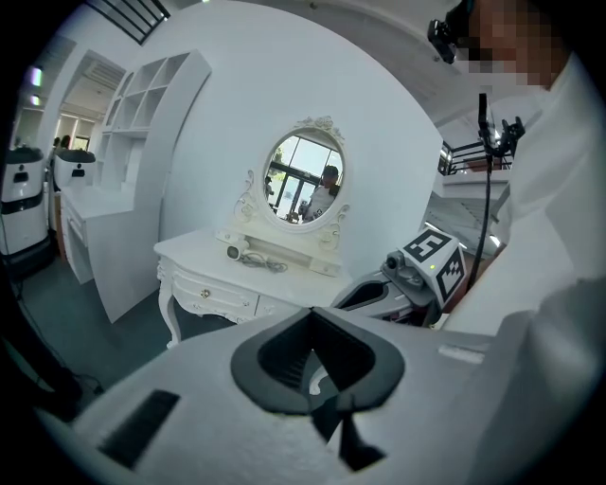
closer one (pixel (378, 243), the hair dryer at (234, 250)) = the hair dryer at (234, 250)
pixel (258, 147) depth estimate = 75.1cm
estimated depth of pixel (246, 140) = 73.9cm
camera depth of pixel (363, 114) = 70.0cm
